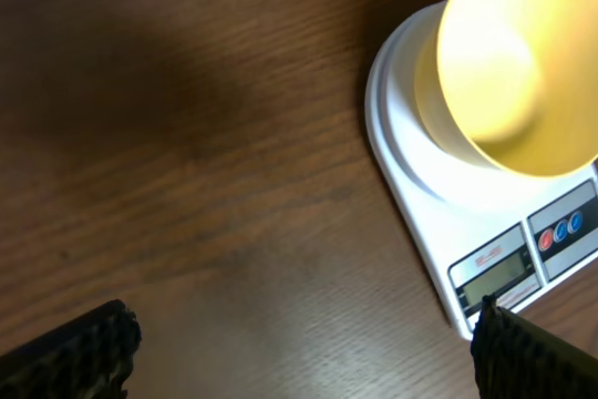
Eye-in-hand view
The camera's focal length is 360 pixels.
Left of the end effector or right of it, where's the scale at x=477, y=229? right
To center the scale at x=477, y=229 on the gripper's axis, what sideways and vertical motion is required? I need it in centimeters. 11.7 centimeters to the right, then 5.5 centimeters down
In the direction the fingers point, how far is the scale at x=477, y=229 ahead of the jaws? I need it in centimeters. 14.2 centimeters
